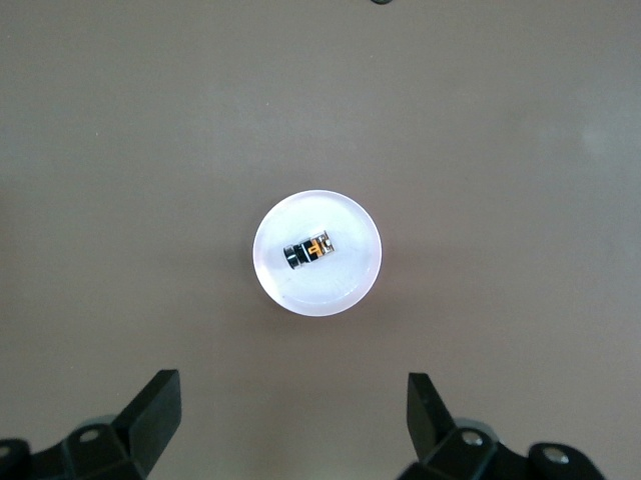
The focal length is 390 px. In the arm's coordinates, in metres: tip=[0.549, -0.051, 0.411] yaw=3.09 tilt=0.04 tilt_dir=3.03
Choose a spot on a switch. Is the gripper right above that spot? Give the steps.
Switch: at (311, 251)
Going straight down, the gripper lands at: (300, 252)
Error right in the image ≈ 0.016 m
Error up in the image ≈ 0.002 m
Image right, in the arm's axes = (cos(yaw), sin(yaw)) = (cos(3.09), sin(3.09)) = (-0.999, 0.052)
Image up, in the arm's axes = (-sin(yaw), cos(yaw)) = (-0.052, -0.999)
Move = error right × image right + error up × image up = 0.016 × (-0.999, 0.052) + 0.002 × (-0.052, -0.999) = (-0.016, -0.001) m
New position = tip + move = (0.549, -0.051) + (-0.016, -0.001) = (0.533, -0.052) m
Distance to move = √((-0.016)² + (-0.001)²) = 0.016 m
Lined up (within 0.02 m)? 0.016 < 0.02, so yes
